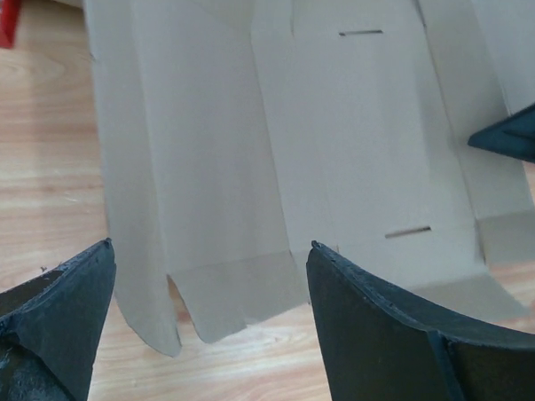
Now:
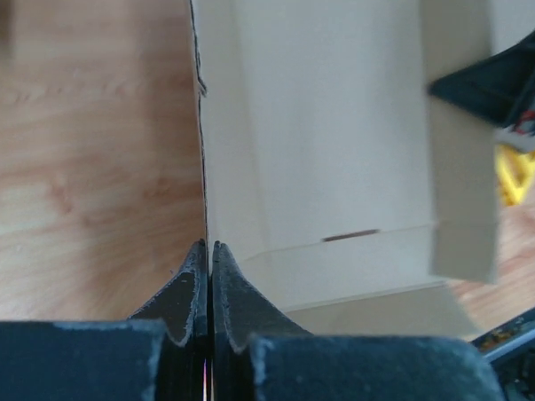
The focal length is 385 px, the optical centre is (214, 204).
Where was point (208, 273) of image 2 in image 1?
on the gripper
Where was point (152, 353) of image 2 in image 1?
on the gripper
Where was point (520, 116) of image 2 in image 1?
moved
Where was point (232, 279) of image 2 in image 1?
on the gripper
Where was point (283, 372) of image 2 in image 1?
on the gripper
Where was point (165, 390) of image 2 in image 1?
on the gripper
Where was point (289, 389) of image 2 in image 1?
on the gripper
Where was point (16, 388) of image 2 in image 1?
on the gripper
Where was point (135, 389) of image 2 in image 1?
on the gripper
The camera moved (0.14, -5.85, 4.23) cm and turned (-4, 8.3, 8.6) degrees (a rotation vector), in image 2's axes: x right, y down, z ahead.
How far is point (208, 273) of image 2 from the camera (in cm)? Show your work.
Same point in image 1: it moves with the camera, so can't triangulate
Depth: about 10.9 cm
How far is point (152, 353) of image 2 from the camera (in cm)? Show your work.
Same point in image 1: it moves with the camera, so can't triangulate
Depth: about 3.2 cm
